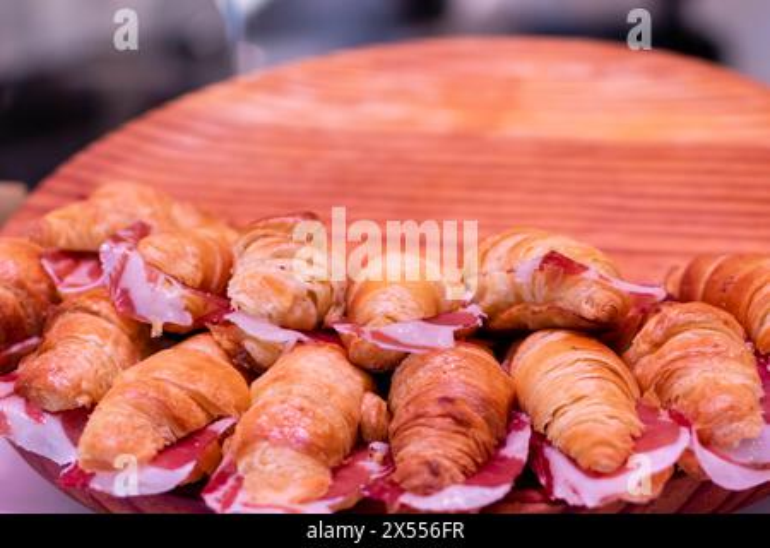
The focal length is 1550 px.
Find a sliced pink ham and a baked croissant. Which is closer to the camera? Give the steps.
Sliced pink ham: at (331, 502), depth ≈ 59.7 cm
Baked croissant: at (115, 216), depth ≈ 77.6 cm
Compare the depths: 59.7 < 77.6
Closer to the camera: sliced pink ham
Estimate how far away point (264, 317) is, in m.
0.668
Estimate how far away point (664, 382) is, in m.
0.642
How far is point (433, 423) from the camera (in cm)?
61.0
